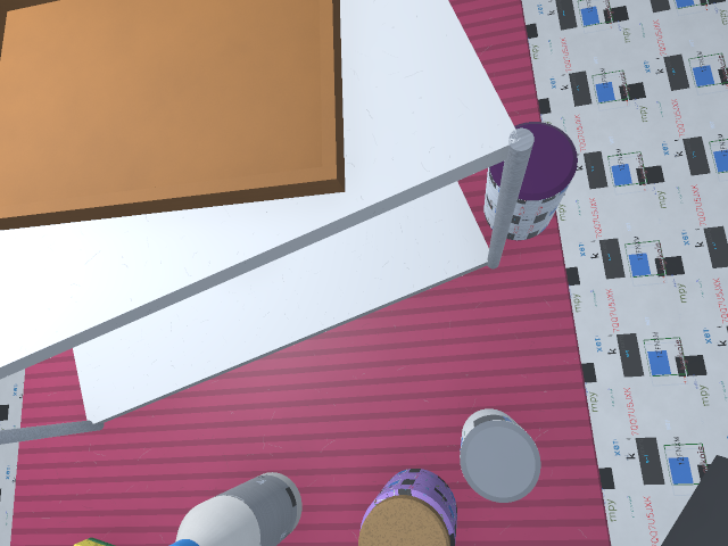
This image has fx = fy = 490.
pixel <373, 297> depth (from camera):
49 centimeters
lens-to-pixel <303, 261> distance:
51 centimeters
estimated depth of the can at <538, 181>:
37 centimeters
